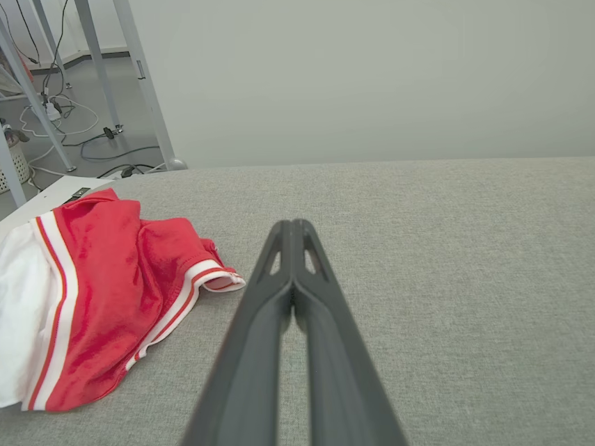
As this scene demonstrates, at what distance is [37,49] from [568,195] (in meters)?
2.988

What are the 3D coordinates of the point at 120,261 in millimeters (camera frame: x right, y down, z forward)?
(-131, 29, 245)

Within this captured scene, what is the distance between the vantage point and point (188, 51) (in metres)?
0.593

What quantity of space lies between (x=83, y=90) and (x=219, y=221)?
7.619ft

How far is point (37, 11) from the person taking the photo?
1848mm

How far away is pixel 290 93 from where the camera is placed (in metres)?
0.627

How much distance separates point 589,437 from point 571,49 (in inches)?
23.44

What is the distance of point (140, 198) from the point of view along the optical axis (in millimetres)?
424

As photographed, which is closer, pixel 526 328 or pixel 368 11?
pixel 526 328

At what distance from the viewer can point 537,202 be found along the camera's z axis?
0.360 meters

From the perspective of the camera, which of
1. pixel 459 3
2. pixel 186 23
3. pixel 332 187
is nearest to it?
pixel 332 187

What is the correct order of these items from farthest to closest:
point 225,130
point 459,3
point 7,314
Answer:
point 225,130
point 459,3
point 7,314

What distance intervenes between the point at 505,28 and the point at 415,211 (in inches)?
15.65

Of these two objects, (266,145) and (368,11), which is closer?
(368,11)

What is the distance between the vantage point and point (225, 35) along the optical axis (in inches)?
22.41

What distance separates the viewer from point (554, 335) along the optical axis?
244 mm

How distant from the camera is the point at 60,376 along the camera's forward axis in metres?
0.230

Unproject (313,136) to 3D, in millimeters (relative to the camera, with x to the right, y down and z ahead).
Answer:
(32, -175, 682)

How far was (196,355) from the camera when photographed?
0.816 feet

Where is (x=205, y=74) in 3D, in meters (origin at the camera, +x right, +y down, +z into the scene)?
(-0.172, -0.280, 0.617)

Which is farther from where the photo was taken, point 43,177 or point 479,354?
point 43,177

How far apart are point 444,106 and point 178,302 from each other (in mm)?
571

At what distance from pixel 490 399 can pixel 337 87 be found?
535mm
